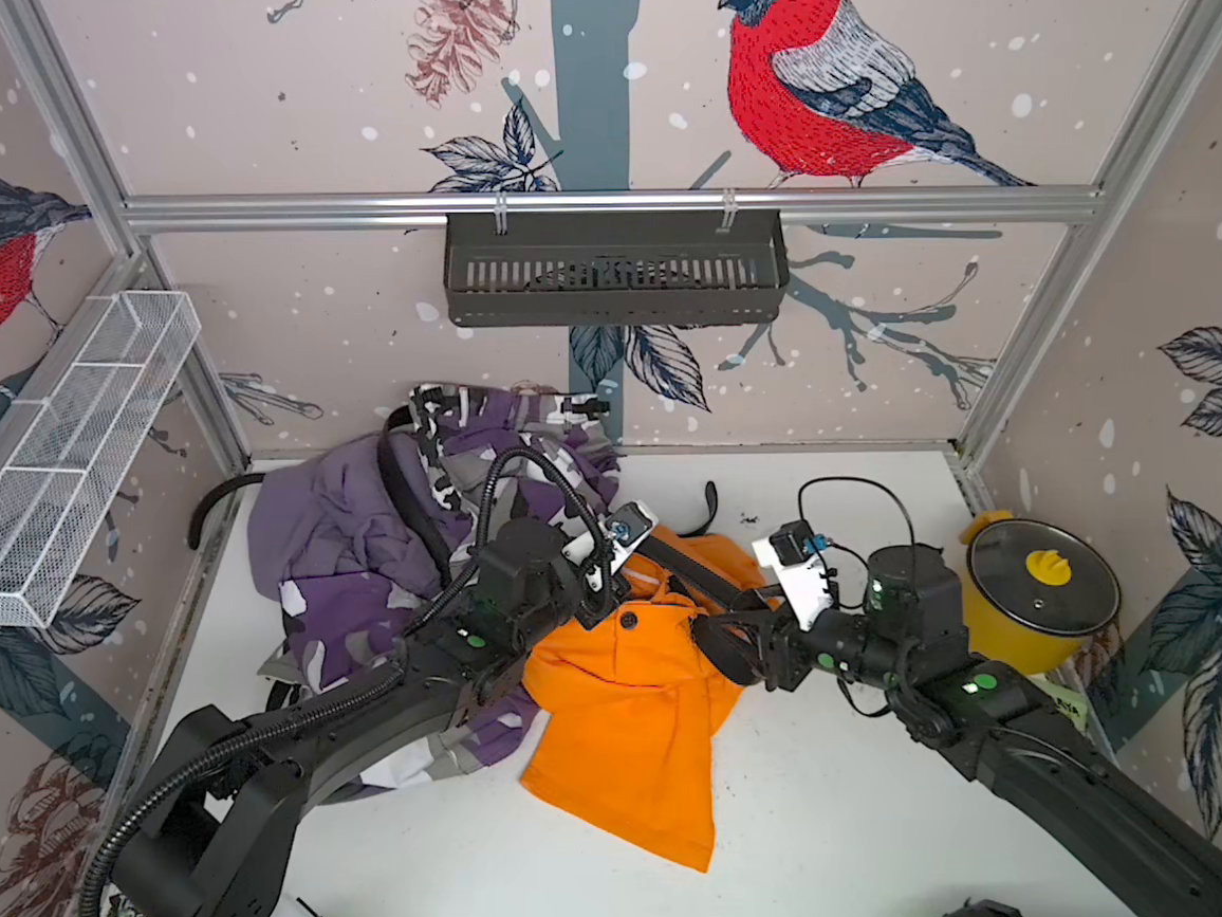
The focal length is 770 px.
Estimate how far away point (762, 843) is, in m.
0.850
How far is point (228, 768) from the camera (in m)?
0.487
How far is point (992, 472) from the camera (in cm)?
125.8
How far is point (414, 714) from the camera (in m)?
0.568
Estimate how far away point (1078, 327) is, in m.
1.021
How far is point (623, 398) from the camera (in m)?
1.213
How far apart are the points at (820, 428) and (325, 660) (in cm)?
85.1
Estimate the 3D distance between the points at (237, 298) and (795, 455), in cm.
87.7
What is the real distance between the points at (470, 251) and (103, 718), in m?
0.729
